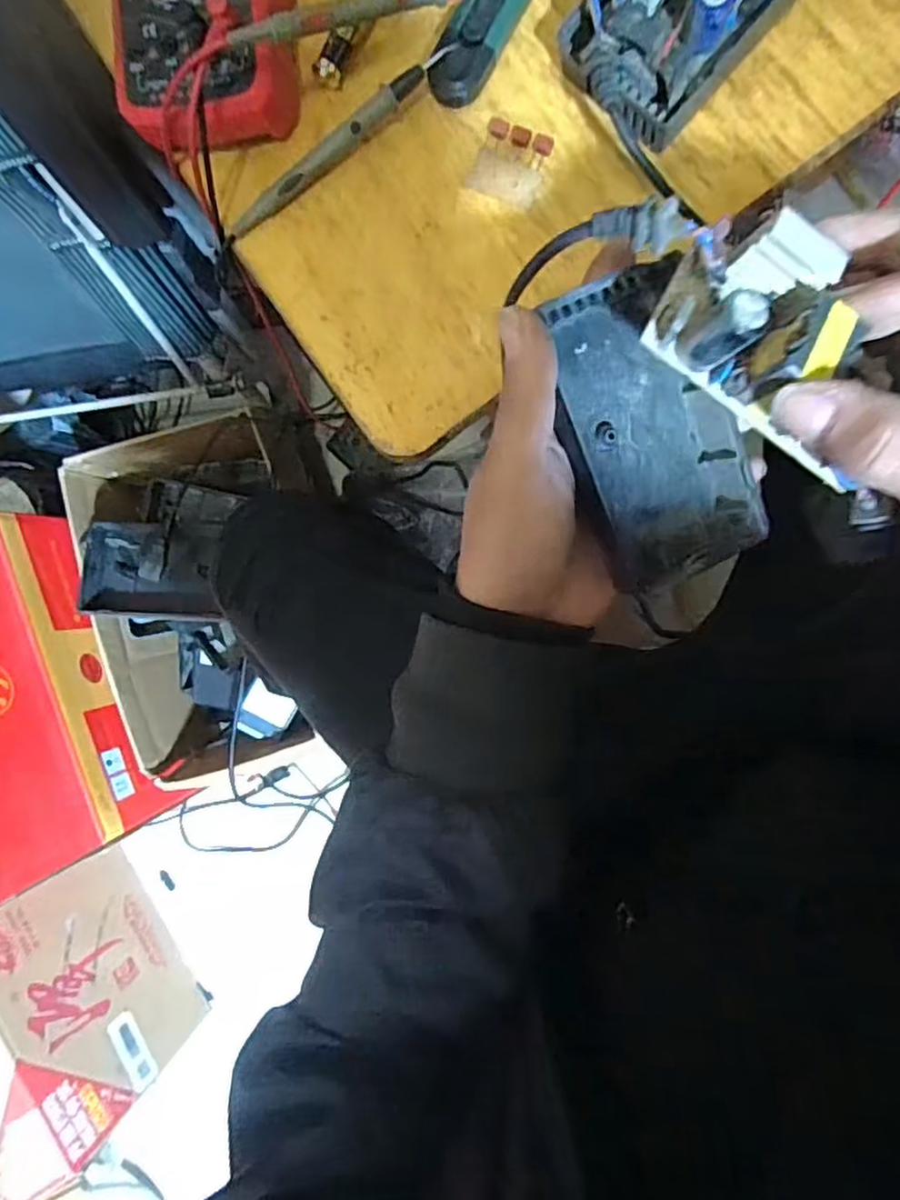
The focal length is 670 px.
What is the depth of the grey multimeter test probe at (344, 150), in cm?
35.4
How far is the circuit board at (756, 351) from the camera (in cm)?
21.9
